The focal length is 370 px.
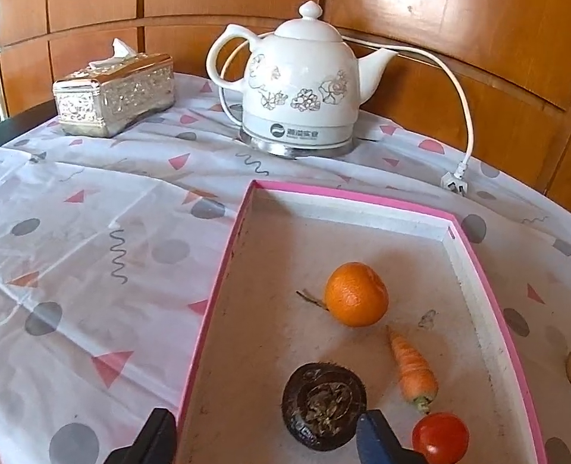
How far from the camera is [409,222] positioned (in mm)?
323

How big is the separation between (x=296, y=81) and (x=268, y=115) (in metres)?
0.06

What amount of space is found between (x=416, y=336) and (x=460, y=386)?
46 millimetres

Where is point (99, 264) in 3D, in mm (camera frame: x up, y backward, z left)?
(-19, -257, 143)

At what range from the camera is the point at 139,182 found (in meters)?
0.35

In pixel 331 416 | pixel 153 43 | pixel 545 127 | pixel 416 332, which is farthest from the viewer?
pixel 153 43

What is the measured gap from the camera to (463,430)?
149 millimetres

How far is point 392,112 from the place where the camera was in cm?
52.5

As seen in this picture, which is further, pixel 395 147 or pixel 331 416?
pixel 395 147

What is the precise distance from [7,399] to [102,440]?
0.243 feet

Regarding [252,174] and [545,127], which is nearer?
[252,174]

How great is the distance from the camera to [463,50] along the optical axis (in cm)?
42.7

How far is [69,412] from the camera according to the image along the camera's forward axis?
155 millimetres

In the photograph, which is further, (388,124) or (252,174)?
(388,124)

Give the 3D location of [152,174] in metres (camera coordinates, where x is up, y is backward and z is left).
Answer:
(0.069, -0.384, 0.144)

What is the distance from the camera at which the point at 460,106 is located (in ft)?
1.54

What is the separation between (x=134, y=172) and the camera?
1.267 feet

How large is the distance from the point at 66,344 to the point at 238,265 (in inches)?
5.12

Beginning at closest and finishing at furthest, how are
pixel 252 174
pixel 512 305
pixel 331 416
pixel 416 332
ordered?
1. pixel 331 416
2. pixel 416 332
3. pixel 512 305
4. pixel 252 174

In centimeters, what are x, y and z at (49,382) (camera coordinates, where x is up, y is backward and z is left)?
(-8.1, -16.8, 13.9)

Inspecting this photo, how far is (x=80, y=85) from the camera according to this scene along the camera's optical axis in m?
0.44

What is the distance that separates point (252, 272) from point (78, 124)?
415mm

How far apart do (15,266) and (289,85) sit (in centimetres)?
33.5
